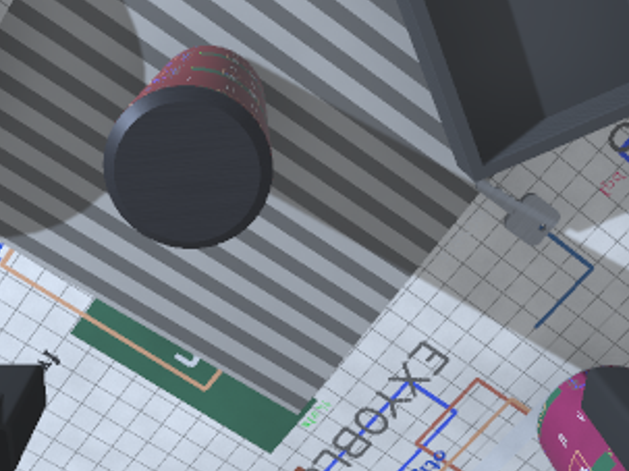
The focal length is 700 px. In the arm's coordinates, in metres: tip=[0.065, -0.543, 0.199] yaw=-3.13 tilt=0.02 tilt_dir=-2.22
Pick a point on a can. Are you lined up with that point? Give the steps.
Can: pixel (192, 152)
Going straight down, the gripper lands at: (270, 102)
Gap right in the image: about -0.028 m
Gap up in the image: about 0.007 m (measured in the arm's xy plane; from this camera angle, the point appears below the landing spot)
Image right, in the arm's axes = (cos(yaw), sin(yaw)) = (cos(-3.13), sin(-3.13)) = (-1.000, -0.012)
Image up, in the arm's axes = (-sin(yaw), cos(yaw)) = (0.012, -1.000)
Move = gap right * image right + gap up * image up = -0.028 * (-1.000, -0.012) + 0.007 * (0.012, -1.000) = (0.028, -0.007) m
Target = tip + move = (0.065, -0.543) + (0.028, -0.007) = (0.093, -0.550) m
Distance to move = sqrt(0.028^2 + (-0.007)^2) = 0.029 m
Lined up (within 0.02 m)? 0.029 >= 0.02, so no
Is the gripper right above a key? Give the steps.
Key: pixel (524, 212)
Going straight down, the gripper lands at: (270, 102)
Gap right in the image: about 0.133 m
Gap up in the image: about -0.054 m
Image right, in the arm's axes = (cos(yaw), sin(yaw)) = (cos(-3.13), sin(-3.13)) = (-1.000, -0.012)
Image up, in the arm's axes = (-sin(yaw), cos(yaw)) = (0.012, -1.000)
Move = gap right * image right + gap up * image up = 0.133 * (-1.000, -0.012) + (-0.054) * (0.012, -1.000) = (-0.134, 0.052) m
Target = tip + move = (0.065, -0.543) + (-0.134, 0.052) = (-0.069, -0.491) m
Distance to move = sqrt((-0.134)^2 + 0.052^2) = 0.144 m
Lined up (within 0.02 m)? 0.144 >= 0.02, so no
